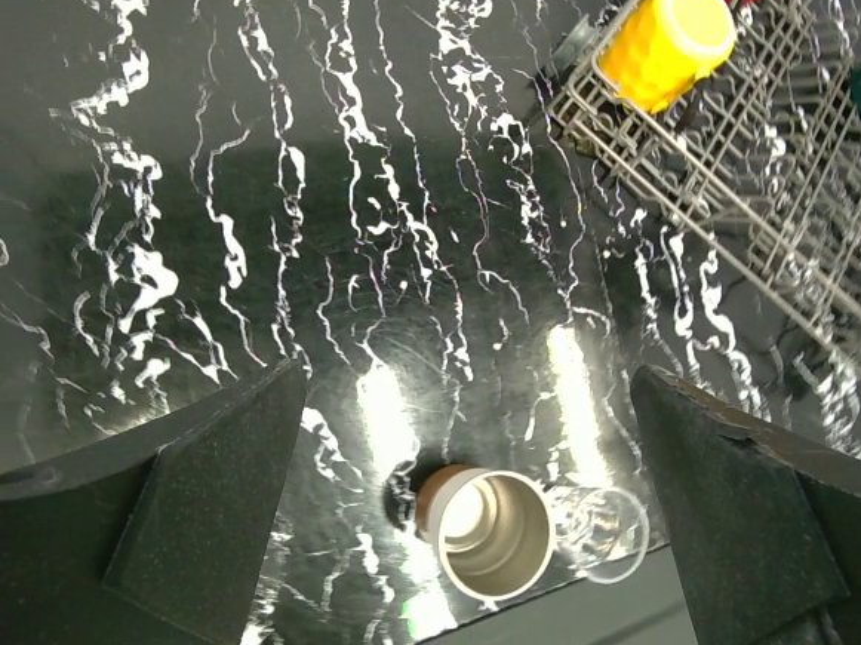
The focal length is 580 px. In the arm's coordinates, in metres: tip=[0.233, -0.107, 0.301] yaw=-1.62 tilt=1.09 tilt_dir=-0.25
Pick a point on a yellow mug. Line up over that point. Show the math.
Yellow mug: at (679, 36)
Where the gripper would land: (332, 392)
Error right in the picture ≈ 0.245 m
Error up in the picture ≈ 0.284 m
Picture right, in the arm's axes = (cos(yaw), sin(yaw)) = (cos(-1.62), sin(-1.62)) = (-0.049, -0.999)
Picture up, in the arm's axes = (-sin(yaw), cos(yaw)) = (0.999, -0.049)
Move = error right × picture right + error up × picture up = 0.245 × (-0.049, -0.999) + 0.284 × (0.999, -0.049) = (0.272, -0.259) m
New position = tip + move = (0.233, -0.107) + (0.272, -0.259) = (0.505, -0.366) m
Distance to move = √(0.272² + (-0.259)²) = 0.376 m
Lined up already (within 0.02 m)? 0.376 ≥ 0.02, so no
